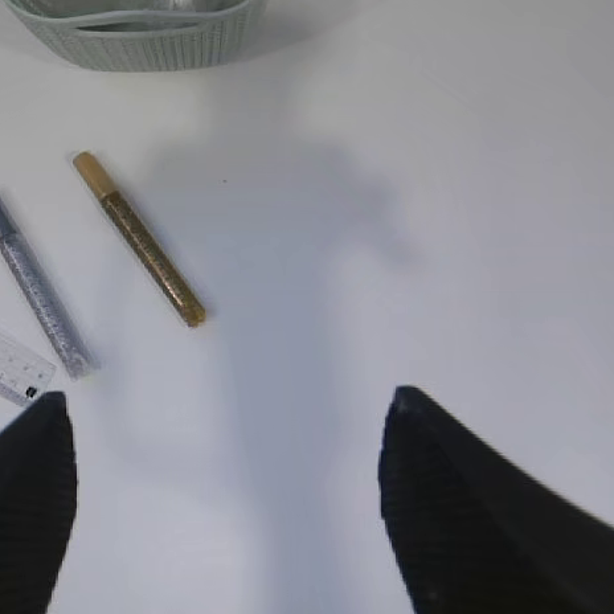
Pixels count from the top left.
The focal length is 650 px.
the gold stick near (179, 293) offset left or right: 2 centimetres left.
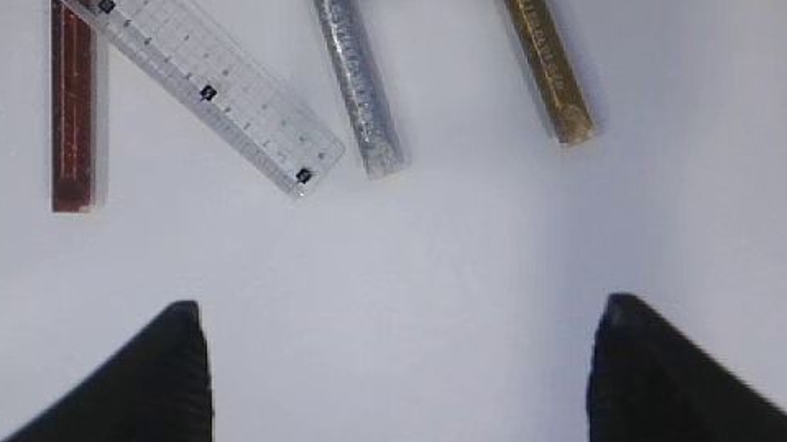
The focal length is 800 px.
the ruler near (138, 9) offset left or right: 10 centimetres left.
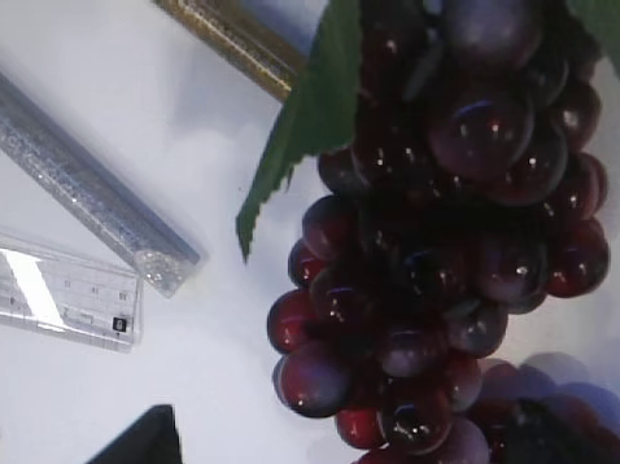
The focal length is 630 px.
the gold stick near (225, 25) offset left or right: 3 centimetres left.
